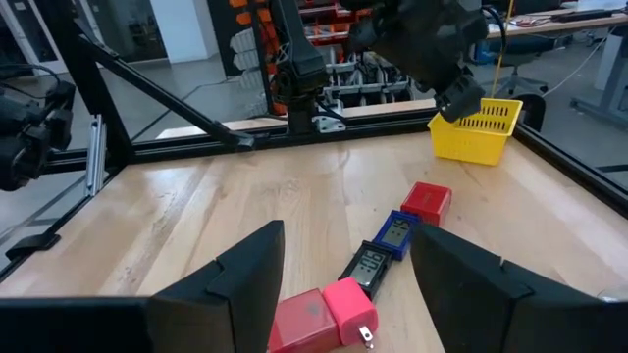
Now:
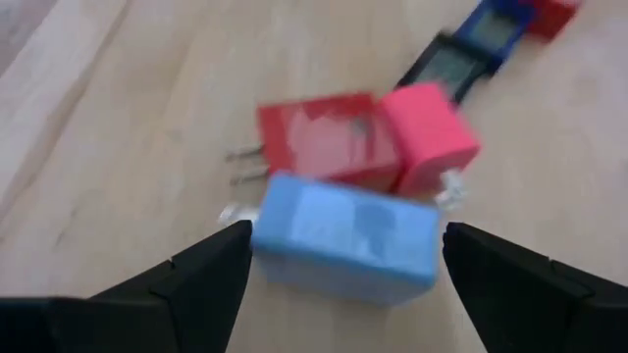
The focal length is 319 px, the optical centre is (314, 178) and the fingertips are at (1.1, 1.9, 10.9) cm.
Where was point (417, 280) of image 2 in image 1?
out of view
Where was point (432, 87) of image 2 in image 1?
[349, 280]
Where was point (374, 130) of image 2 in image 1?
[321, 310]
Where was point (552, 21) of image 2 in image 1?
[431, 223]
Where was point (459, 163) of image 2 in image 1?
[364, 320]
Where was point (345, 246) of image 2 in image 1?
out of view
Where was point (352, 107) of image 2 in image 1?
[309, 298]
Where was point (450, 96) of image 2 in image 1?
[371, 279]
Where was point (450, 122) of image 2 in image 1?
[358, 298]
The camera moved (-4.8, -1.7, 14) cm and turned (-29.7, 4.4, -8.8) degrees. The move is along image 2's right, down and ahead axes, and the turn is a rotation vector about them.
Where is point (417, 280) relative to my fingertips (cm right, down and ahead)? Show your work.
Same point in image 1: out of view, so can't triangulate
Estimated depth ≈ 9.1 cm
Right of the camera = (x − centre x) × depth ÷ focal length = (417 − 314) × 9.1 ÷ 319 = 2.9 cm
Down from the camera = (y − centre y) × depth ÷ focal length = (280 − 178) × 9.1 ÷ 319 = 2.9 cm
From the fingertips = (right, down, depth) − fingertips = (2.9, 2.9, 9.1) − (1.1, 1.9, 10.9) = (1.8, 1.0, -1.8) cm
Between the fingers? yes
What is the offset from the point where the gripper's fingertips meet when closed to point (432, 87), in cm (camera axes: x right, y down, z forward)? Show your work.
Same point in image 1: (349, 280)
Lens distortion: small
Corrected for the turn = (349, 280) rotated by (29.7, -4.4, 8.8) degrees = (320, 113)
Parallax in x = 320 − 432 = -112 px
Pixels from centre = 320 − 314 = 6 px
Depth = (focal length × move right − pixels from centre × move ahead) ÷ parallax = (319 × (-4.8) − 6 × 14) ÷ (-112) = (-1531.2 − 84) ÷ (-112) = -1615.2 ÷ (-112) = 14.4 cm
Right of the camera = (x − centre x) × depth ÷ focal length = (432 − 314) × 14.4 ÷ 319 = 5.3 cm
Down from the camera = (y − centre y) × depth ÷ focal length = (87 − 178) × 14.4 ÷ 319 = -4.1 cm
From the fingertips = (right, down, depth) − fingertips = (5.3, -4.1, 14.4) − (1.1, 1.9, 10.9) = (4.2, -6.0, 3.5) cm
Between the fingers? no
